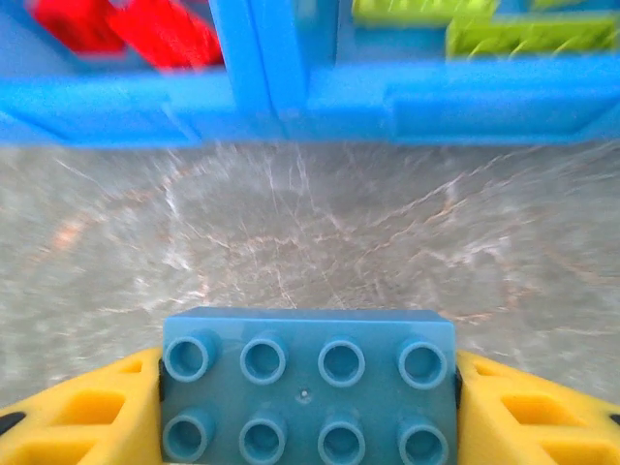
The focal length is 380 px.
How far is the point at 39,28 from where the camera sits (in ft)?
0.622

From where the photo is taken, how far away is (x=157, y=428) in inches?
3.22

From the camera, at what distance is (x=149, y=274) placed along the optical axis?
0.615ft

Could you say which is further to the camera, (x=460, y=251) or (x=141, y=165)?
(x=141, y=165)

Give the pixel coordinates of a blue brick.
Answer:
(308, 388)

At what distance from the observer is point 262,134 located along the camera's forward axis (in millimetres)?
153

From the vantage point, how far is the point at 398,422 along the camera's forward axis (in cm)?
7.9

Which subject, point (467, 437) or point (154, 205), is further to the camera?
point (154, 205)

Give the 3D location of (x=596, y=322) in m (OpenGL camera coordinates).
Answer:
(0.114, -0.037, -0.151)

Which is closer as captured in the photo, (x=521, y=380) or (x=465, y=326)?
(x=521, y=380)

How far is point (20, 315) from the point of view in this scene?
19.6 centimetres

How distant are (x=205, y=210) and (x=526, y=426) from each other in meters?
0.161

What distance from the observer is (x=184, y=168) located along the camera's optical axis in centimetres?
19.6

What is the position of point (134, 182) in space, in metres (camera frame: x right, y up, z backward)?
(-0.095, 0.025, -0.199)

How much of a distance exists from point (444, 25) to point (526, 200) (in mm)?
90

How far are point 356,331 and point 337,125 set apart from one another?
85 mm

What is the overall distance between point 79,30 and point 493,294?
0.235 meters

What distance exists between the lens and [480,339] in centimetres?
15.7
